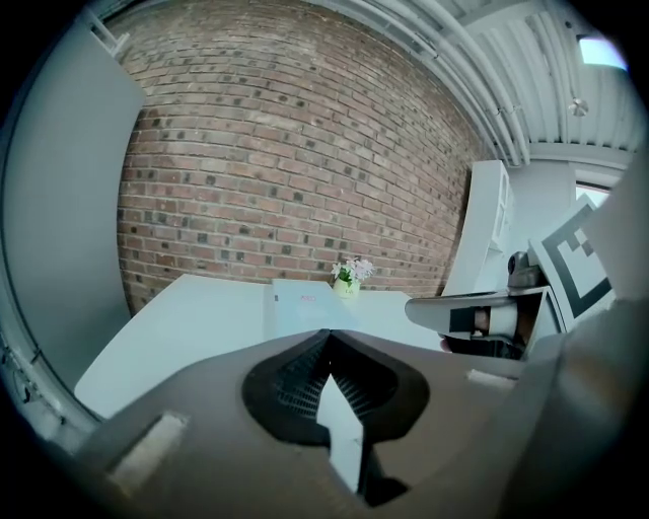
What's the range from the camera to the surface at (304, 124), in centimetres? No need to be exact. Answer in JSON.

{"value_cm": 52}

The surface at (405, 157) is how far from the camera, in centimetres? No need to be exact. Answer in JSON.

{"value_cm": 72}

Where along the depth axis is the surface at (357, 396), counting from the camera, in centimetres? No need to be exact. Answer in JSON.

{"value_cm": 7}

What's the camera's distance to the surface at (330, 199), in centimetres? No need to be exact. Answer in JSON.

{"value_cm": 65}

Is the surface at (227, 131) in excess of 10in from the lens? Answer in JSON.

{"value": true}

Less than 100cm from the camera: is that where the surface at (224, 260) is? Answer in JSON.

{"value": true}

